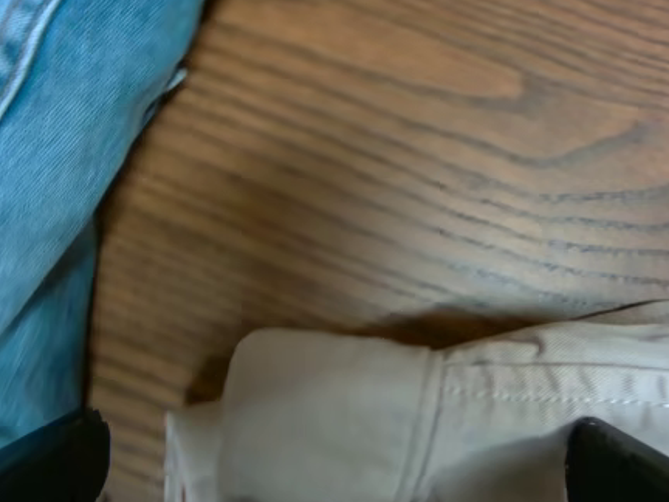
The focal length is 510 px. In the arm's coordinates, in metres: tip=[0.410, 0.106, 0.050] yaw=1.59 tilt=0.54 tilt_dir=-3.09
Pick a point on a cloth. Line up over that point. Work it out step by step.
Cloth: at (11, 73)
Going straight down, the gripper lands at: (342, 388)
Offset right in the image: about -0.077 m
Offset up in the image: about 0.078 m
Image right, in the arm's axes = (cos(yaw), sin(yaw)) = (cos(1.59), sin(1.59)) = (-0.019, 1.000)
Image up, in the arm's axes = (-sin(yaw), cos(yaw)) = (-1.000, -0.019)
Move = offset right * image right + offset up * image up = -0.077 * (-0.019, 1.000) + 0.078 * (-1.000, -0.019) = (-0.077, -0.078) m
Goal = tip + move = (0.410, 0.106) + (-0.077, -0.078) = (0.333, 0.028) m
Length of the move = sqrt((-0.077)^2 + (-0.078)^2) = 0.110 m
Lined up before moving (within 0.02 m)? 0.110 >= 0.02, so no
